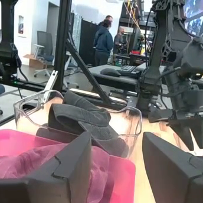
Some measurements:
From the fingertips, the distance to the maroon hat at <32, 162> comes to 210 mm.
